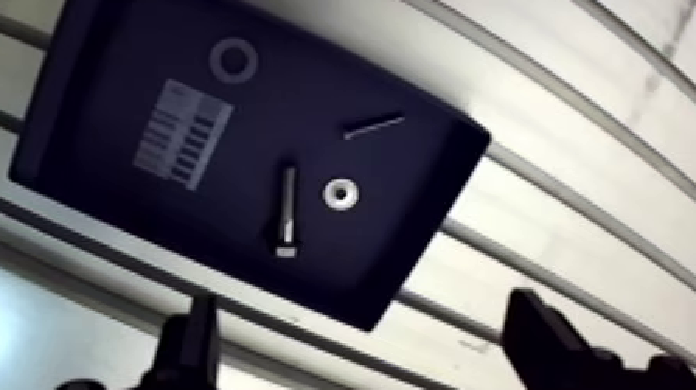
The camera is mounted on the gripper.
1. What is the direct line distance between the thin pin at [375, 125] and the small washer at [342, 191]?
Roughly 1.6in
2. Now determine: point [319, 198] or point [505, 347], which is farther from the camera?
Point [319, 198]
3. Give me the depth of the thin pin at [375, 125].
Roughly 11.8in
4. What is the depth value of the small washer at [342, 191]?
Roughly 12.3in
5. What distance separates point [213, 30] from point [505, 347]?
Roughly 7.8in
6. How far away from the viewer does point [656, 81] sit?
Roughly 12.5in
